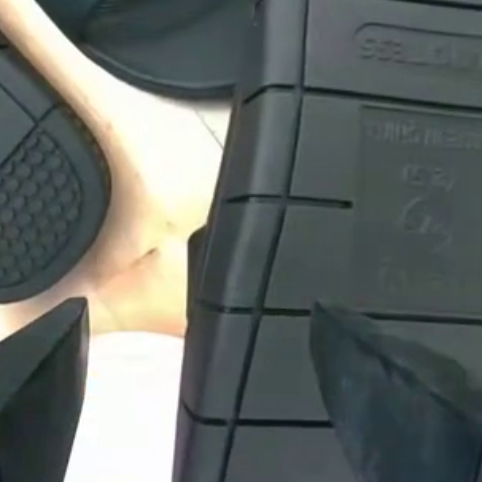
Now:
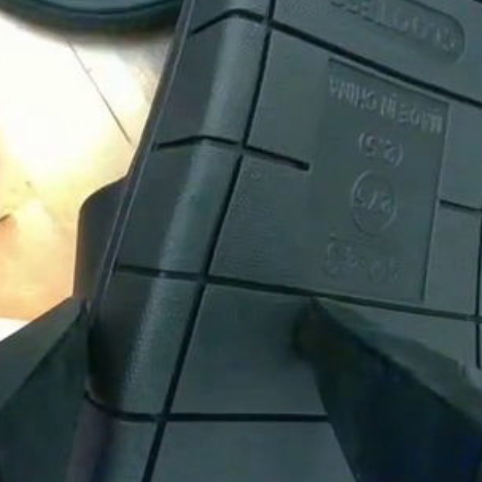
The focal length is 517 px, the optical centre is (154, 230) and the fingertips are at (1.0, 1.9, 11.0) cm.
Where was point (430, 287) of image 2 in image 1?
out of view
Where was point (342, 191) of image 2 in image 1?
[390, 221]
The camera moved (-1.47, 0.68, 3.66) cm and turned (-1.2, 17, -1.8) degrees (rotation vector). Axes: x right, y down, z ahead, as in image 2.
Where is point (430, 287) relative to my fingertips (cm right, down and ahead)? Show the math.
Match in image 1: out of view, so can't triangulate
Depth by eye ≈ 11.8 cm
Right of the camera = (x − centre x) × depth / focal length = (430 − 154) × 11.8 / 517 = 6.3 cm
Down from the camera = (y − centre y) × depth / focal length = (287 − 230) × 11.8 / 517 = 1.3 cm
From the fingertips = (right, down, depth) − fingertips = (6.3, 1.3, 11.8) − (1.0, 1.9, 11.0) = (5.3, -0.6, 0.8) cm
Between the fingers? no
